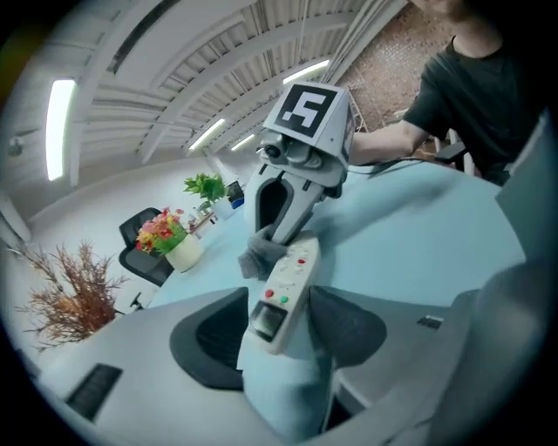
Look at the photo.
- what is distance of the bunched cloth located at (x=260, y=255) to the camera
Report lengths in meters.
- Approx. 0.164 m.
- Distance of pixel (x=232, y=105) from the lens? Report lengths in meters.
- Approx. 3.361 m.
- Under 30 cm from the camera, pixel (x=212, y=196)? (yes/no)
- No.
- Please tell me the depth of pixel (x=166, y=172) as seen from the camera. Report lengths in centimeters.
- Approx. 307.8 cm.
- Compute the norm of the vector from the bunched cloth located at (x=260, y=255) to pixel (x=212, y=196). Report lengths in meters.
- Approx. 0.668 m.
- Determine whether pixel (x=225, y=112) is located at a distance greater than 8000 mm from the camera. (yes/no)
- No.
